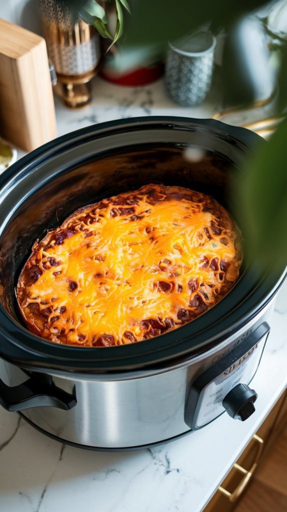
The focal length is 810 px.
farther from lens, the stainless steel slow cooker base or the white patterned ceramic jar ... white patterned ceramic jar
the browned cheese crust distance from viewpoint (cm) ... 93.3
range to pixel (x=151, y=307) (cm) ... 88.8
